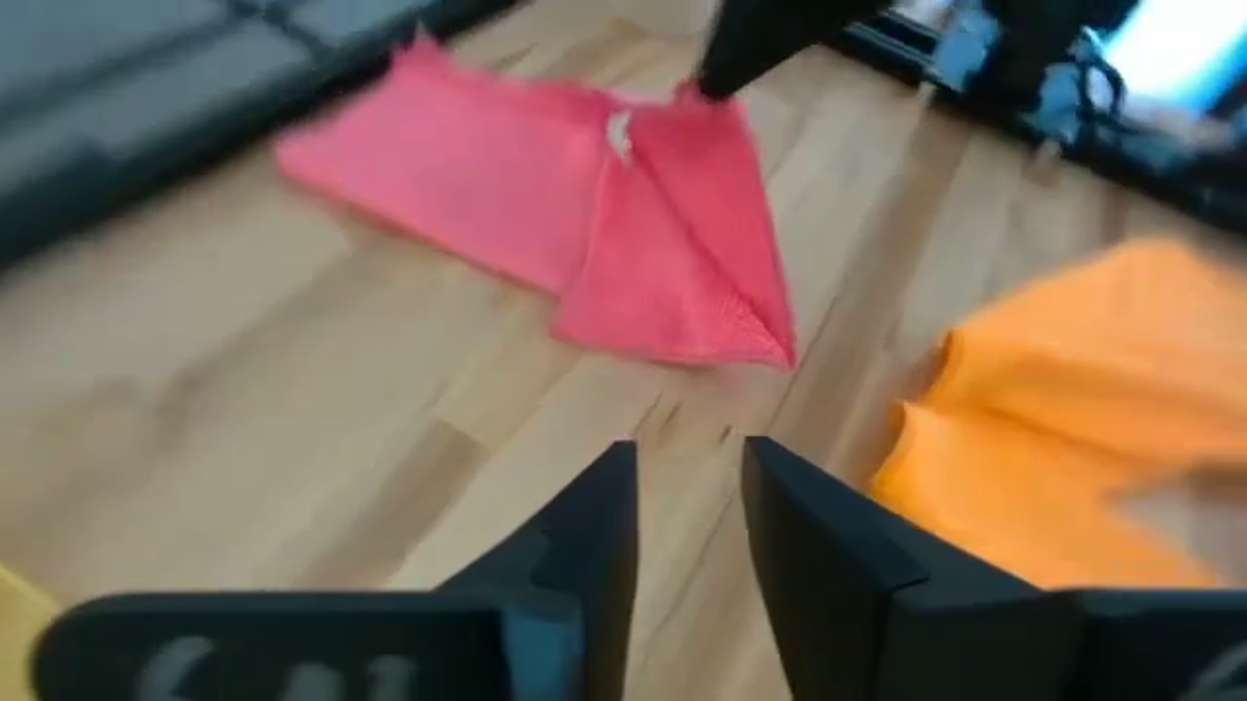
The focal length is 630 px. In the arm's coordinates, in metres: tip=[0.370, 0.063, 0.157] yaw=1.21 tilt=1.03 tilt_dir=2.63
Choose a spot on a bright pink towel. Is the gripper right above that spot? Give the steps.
Bright pink towel: pixel (587, 187)
Going straight down, the gripper lands at: (549, 669)
Offset right in the picture ≈ -0.001 m
Offset up in the picture ≈ 0.264 m
Picture right, in the arm's axes = (cos(yaw), sin(yaw)) = (cos(1.21), sin(1.21)) = (0.353, 0.936)
Picture up, in the arm's axes = (-sin(yaw), cos(yaw)) = (-0.936, 0.353)
Move = offset right × picture right + offset up × picture up = -0.001 × (0.353, 0.936) + 0.264 × (-0.936, 0.353) = (-0.247, 0.092) m
New position = tip + move = (0.370, 0.063) + (-0.247, 0.092) = (0.123, 0.155) m
Distance to move = √((-0.247)² + 0.092²) = 0.264 m
Lined up (within 0.02 m)? 0.264 ≥ 0.02, so no
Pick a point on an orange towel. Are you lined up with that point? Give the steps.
Orange towel: pixel (1084, 400)
Going straight down, the gripper lands at: (549, 669)
Offset right in the picture ≈ 0.258 m
Offset up in the picture ≈ 0.129 m
Picture right, in the arm's axes = (cos(yaw), sin(yaw)) = (cos(1.21), sin(1.21)) = (0.353, 0.936)
Picture up, in the arm's axes = (-sin(yaw), cos(yaw)) = (-0.936, 0.353)
Move = offset right × picture right + offset up × picture up = 0.258 × (0.353, 0.936) + 0.129 × (-0.936, 0.353) = (-0.030, 0.287) m
New position = tip + move = (0.370, 0.063) + (-0.030, 0.287) = (0.340, 0.350) m
Distance to move = √((-0.030)² + 0.287²) = 0.289 m
Lined up (within 0.02 m)? 0.289 ≥ 0.02, so no
